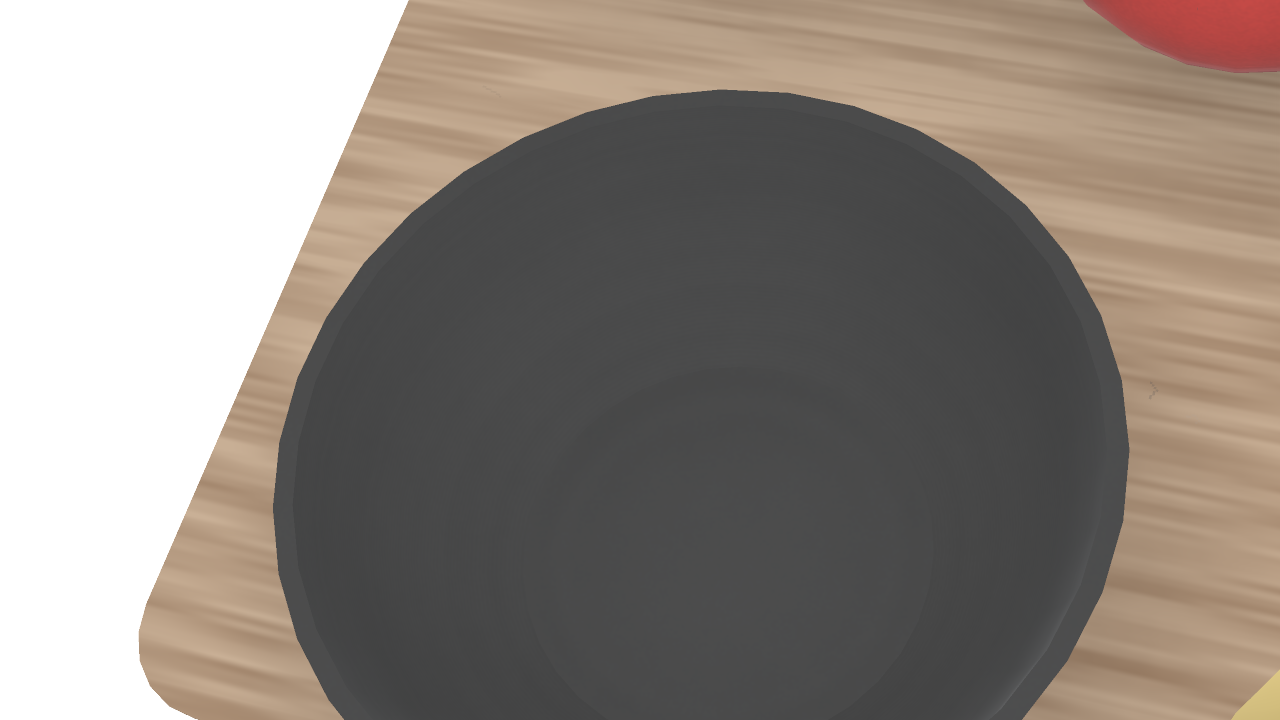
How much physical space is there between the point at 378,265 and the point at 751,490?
0.07 metres

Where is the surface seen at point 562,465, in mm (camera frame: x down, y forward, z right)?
(17, 349, -13)

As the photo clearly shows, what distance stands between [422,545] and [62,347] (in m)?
1.04

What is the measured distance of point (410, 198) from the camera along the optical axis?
38.5 centimetres

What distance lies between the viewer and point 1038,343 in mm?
316

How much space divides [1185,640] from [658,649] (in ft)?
0.26

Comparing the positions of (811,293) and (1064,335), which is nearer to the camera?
(1064,335)

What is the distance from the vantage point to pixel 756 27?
0.39m

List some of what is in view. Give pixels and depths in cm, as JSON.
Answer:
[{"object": "bowl", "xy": [704, 433], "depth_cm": 34.8}]

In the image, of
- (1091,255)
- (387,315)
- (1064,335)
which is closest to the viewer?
(1064,335)

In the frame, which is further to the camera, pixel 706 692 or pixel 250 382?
pixel 250 382

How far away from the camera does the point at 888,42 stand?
38.2 centimetres

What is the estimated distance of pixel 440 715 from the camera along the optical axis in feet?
1.02

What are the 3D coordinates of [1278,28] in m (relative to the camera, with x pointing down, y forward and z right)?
(-0.051, 0.329, 0.098)

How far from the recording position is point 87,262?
4.411ft

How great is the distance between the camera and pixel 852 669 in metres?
0.32

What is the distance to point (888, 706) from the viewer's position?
316 millimetres

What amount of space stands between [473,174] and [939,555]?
0.09m
